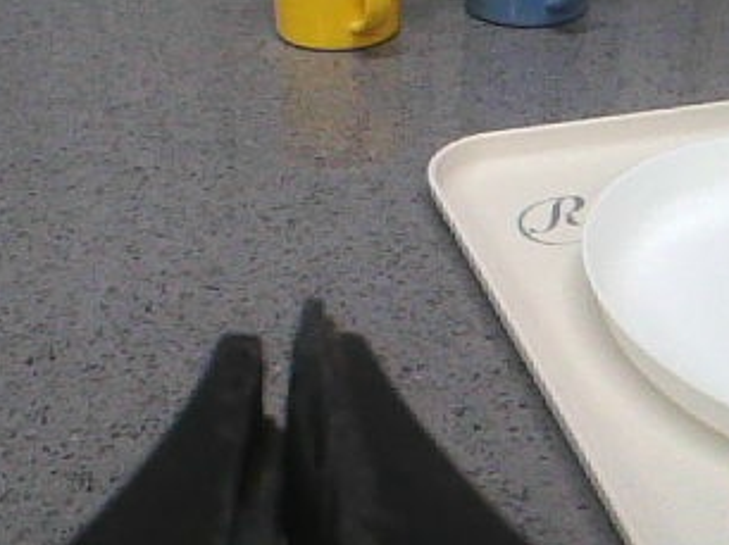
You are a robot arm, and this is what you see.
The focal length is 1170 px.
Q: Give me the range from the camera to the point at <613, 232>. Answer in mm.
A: about 413mm
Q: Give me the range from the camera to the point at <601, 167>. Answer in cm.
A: about 48.0cm
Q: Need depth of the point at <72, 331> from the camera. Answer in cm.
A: about 39.5cm
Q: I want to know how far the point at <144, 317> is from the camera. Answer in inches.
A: about 15.8in
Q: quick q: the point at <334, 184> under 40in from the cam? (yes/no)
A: yes
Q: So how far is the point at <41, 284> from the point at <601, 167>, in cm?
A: about 22.6cm
